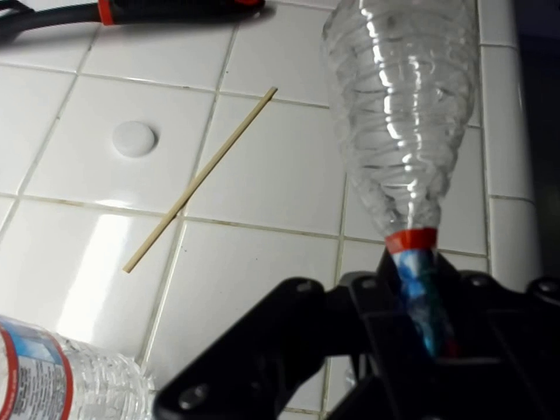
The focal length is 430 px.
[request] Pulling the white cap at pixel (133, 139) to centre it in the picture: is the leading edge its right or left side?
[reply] right
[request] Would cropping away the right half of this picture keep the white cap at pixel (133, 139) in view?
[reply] yes
